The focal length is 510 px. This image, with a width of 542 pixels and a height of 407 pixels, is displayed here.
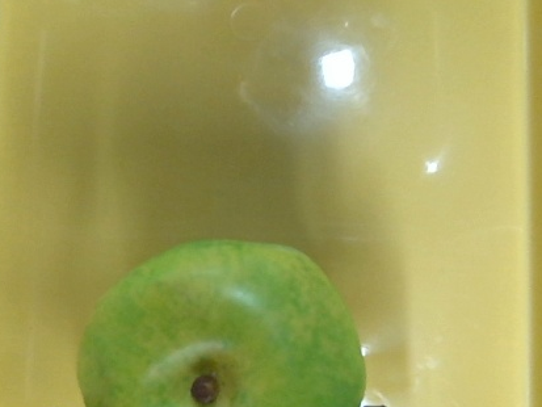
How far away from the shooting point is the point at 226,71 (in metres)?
0.202

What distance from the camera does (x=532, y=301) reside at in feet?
0.617

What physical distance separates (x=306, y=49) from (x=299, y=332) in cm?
12.4

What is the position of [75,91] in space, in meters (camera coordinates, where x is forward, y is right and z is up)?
(0.200, -0.078, 0.045)

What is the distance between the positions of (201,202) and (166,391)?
8.9cm

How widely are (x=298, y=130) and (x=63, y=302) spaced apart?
11.1cm

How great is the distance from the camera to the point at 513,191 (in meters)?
0.195

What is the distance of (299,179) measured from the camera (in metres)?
0.195

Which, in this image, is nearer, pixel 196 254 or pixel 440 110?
pixel 196 254

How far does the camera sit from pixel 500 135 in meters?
0.198

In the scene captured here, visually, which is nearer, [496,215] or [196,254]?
[196,254]

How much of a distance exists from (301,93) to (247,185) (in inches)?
1.64

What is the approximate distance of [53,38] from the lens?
0.204m

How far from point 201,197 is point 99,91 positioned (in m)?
0.060

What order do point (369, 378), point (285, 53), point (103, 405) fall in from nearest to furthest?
point (103, 405), point (369, 378), point (285, 53)

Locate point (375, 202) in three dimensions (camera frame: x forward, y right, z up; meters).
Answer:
(0.194, 0.039, 0.000)

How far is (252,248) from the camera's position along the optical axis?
0.428ft

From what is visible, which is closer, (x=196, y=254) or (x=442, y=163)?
(x=196, y=254)

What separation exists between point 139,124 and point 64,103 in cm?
3.2

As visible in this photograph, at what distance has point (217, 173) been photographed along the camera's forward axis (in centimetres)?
19.5

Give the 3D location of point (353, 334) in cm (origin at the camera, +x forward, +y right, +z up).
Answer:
(13.2, 2.1, -3.4)

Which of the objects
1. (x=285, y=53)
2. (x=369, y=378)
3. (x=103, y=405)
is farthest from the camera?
(x=285, y=53)

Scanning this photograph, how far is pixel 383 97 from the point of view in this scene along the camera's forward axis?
0.658 ft
